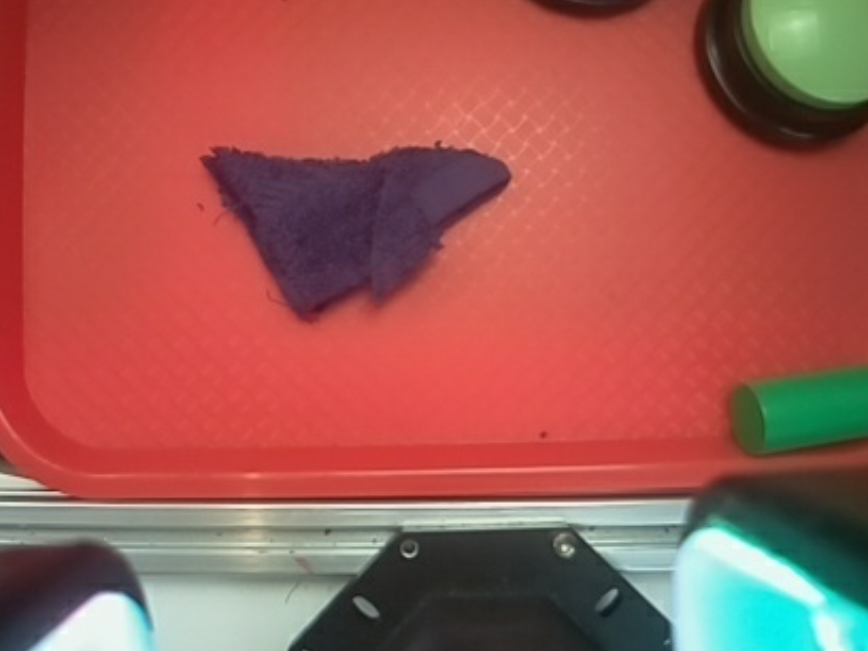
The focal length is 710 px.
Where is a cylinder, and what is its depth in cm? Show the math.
Pixel: (818, 411)
Edge pixels: (815, 374), (826, 445)
Size in the image = √((826 - 815)² + (445 - 374)²) = 72 px
Physical size ≈ 2.8 cm
Distance = focal length × physical size / size in the image = 710 × 2.8 / 72 = 27.6 cm
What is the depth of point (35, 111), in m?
0.291
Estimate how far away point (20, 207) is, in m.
0.290
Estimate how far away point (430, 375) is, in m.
0.290
